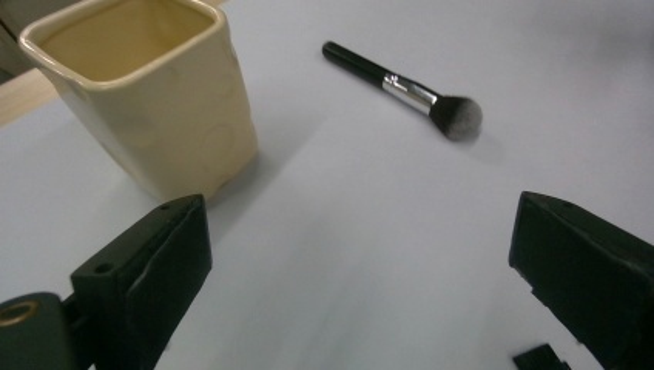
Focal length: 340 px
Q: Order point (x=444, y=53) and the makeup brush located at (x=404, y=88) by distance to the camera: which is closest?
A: makeup brush located at (x=404, y=88)
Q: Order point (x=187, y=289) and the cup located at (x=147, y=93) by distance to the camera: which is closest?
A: point (x=187, y=289)
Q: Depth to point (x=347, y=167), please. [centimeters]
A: 25.4
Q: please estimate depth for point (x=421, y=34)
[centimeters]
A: 35.5
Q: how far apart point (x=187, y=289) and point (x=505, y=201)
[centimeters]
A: 22.4
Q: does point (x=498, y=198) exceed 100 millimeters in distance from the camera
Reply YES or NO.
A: YES
